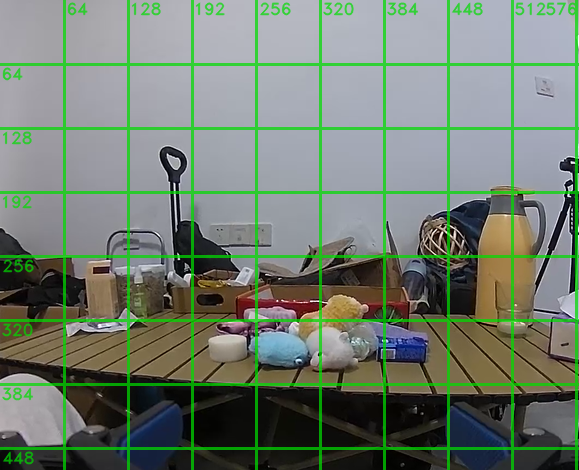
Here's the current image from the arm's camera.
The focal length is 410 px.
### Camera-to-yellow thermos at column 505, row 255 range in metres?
0.78

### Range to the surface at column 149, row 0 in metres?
1.73

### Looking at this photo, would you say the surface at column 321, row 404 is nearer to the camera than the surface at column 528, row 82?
yes

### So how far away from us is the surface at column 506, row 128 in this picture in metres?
1.45

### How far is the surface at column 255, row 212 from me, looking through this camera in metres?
1.62

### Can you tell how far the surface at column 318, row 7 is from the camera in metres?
1.60

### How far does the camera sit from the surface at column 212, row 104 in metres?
1.66

